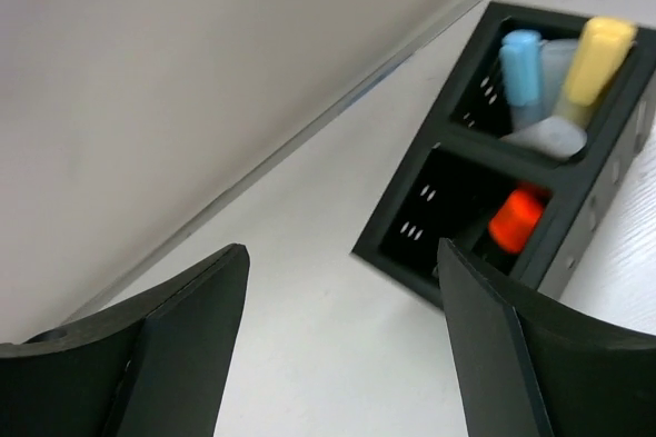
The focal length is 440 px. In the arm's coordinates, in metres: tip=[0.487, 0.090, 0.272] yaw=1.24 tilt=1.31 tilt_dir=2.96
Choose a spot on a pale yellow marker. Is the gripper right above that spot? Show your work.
Pale yellow marker: at (606, 38)
Spot straight below the gripper: (502, 320)
Error right in the picture ≈ 0.102 m
Error up in the picture ≈ 0.116 m
Picture right, in the arm's axes = (cos(yaw), sin(yaw)) = (cos(1.24), sin(1.24)) = (0.325, 0.946)
Picture up, in the arm's axes = (-sin(yaw), cos(yaw)) = (-0.946, 0.325)
Move = error right * picture right + error up * picture up = 0.102 * (0.325, 0.946) + 0.116 * (-0.946, 0.325) = (-0.077, 0.134) m
New position = tip + move = (0.487, 0.090) + (-0.077, 0.134) = (0.410, 0.224) m
Length of the move = sqrt((-0.077)^2 + 0.134^2) = 0.155 m
Lined up (within 0.02 m)? 0.155 >= 0.02, so no
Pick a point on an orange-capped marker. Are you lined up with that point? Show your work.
Orange-capped marker: at (513, 225)
Spot straight below the gripper: (502, 320)
Error right in the picture ≈ 0.035 m
Error up in the picture ≈ 0.043 m
Picture right, in the arm's axes = (cos(yaw), sin(yaw)) = (cos(1.24), sin(1.24)) = (0.325, 0.946)
Picture up, in the arm's axes = (-sin(yaw), cos(yaw)) = (-0.946, 0.325)
Move = error right * picture right + error up * picture up = 0.035 * (0.325, 0.946) + 0.043 * (-0.946, 0.325) = (-0.029, 0.047) m
New position = tip + move = (0.487, 0.090) + (-0.029, 0.047) = (0.458, 0.137) m
Length of the move = sqrt((-0.029)^2 + 0.047^2) = 0.055 m
Lined up (within 0.02 m)? 0.055 >= 0.02, so no
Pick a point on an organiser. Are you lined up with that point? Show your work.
Organiser: at (458, 174)
Spot straight below the gripper: (502, 320)
Error right in the picture ≈ 0.002 m
Error up in the picture ≈ 0.090 m
Picture right, in the arm's axes = (cos(yaw), sin(yaw)) = (cos(1.24), sin(1.24)) = (0.325, 0.946)
Picture up, in the arm's axes = (-sin(yaw), cos(yaw)) = (-0.946, 0.325)
Move = error right * picture right + error up * picture up = 0.002 * (0.325, 0.946) + 0.090 * (-0.946, 0.325) = (-0.084, 0.031) m
New position = tip + move = (0.487, 0.090) + (-0.084, 0.031) = (0.403, 0.121) m
Length of the move = sqrt((-0.084)^2 + 0.031^2) = 0.090 m
Lined up (within 0.02 m)? 0.090 >= 0.02, so no
